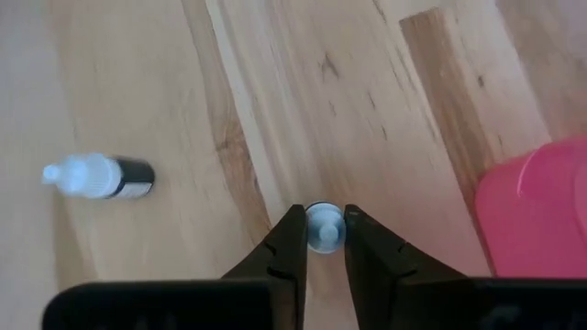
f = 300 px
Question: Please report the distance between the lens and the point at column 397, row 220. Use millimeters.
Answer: I'd say 136 mm.

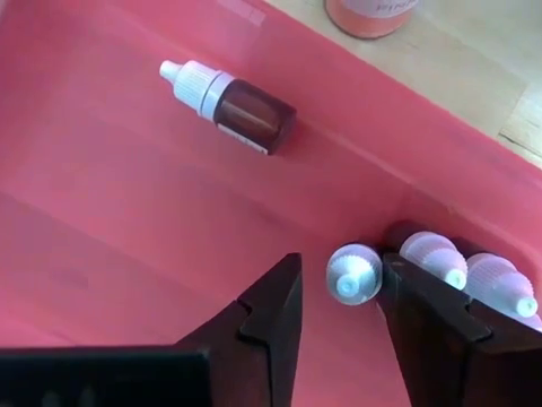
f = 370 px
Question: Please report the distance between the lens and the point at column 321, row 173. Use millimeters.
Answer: I'd say 142 mm.

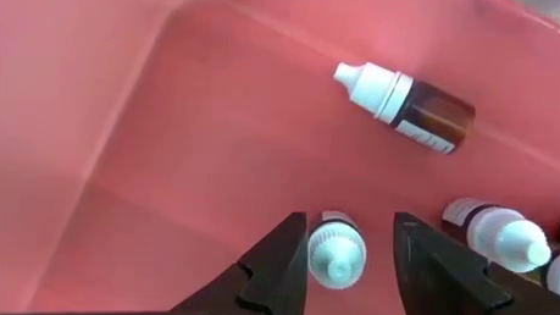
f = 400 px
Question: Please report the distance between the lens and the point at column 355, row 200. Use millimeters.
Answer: I'd say 147 mm.

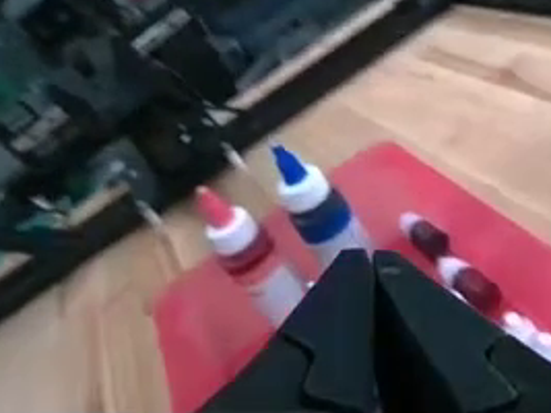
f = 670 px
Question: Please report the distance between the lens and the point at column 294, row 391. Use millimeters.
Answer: I'd say 64 mm.

